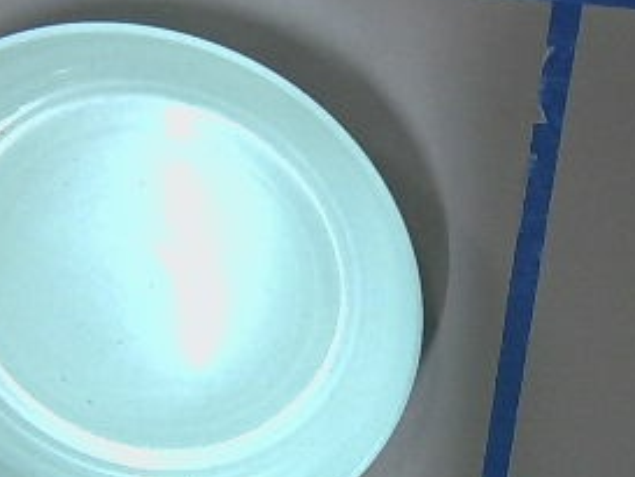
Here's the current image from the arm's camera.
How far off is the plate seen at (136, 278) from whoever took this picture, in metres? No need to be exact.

~0.39 metres

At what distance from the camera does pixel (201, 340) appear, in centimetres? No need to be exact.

~40 centimetres

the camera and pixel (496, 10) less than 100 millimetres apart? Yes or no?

no

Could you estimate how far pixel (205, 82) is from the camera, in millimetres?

~356 millimetres

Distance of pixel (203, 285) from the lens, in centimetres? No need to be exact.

~39 centimetres

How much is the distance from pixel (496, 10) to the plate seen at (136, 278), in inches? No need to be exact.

~6 inches

